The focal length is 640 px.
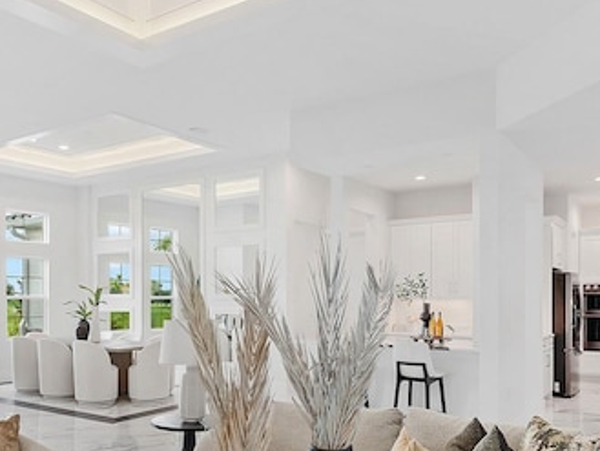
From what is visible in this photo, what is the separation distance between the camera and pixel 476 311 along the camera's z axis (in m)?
5.39

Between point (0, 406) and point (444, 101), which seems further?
point (0, 406)

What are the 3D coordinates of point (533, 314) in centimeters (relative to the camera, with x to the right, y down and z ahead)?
(244, 97, 700)

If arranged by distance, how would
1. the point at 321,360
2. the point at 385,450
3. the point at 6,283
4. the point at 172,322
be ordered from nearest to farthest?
the point at 321,360, the point at 385,450, the point at 172,322, the point at 6,283

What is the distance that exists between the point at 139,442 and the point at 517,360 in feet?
11.1

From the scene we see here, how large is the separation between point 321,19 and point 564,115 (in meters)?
1.90

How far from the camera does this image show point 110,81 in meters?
5.61

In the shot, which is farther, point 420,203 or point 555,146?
point 420,203

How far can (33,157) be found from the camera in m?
9.23

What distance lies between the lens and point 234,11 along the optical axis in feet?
14.0

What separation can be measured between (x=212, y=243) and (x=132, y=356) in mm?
2067

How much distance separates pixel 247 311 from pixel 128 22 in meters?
3.64

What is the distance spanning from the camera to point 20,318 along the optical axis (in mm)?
9648

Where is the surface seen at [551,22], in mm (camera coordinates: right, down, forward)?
(1613, -1289, 4552)

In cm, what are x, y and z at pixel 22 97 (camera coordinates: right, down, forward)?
(-264, -121, 603)

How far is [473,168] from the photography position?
866cm

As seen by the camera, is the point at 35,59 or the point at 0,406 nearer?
the point at 35,59

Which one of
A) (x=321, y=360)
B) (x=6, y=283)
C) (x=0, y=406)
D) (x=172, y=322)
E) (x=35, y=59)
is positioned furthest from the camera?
(x=6, y=283)

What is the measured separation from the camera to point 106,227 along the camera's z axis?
34.3ft

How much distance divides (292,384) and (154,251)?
28.9 feet

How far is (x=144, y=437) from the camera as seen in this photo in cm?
578

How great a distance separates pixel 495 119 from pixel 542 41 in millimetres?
743

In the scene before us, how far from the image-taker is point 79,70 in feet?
17.5
